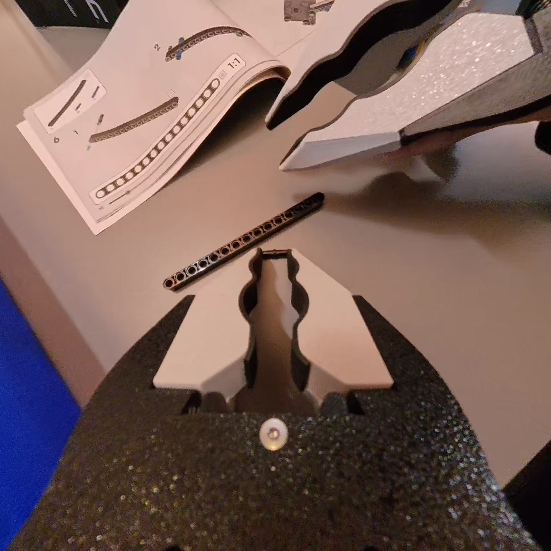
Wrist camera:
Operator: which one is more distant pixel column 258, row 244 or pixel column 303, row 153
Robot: pixel column 258, row 244
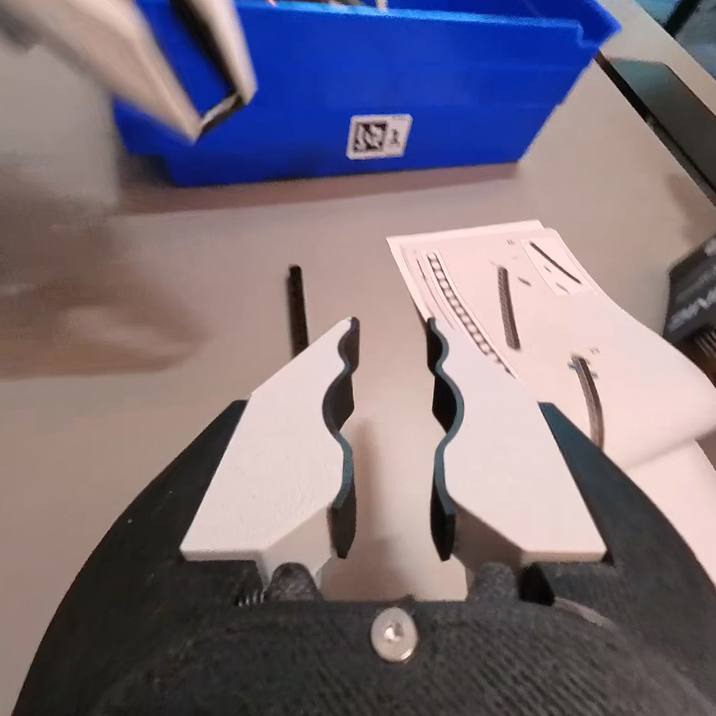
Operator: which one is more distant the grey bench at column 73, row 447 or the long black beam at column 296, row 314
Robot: long black beam
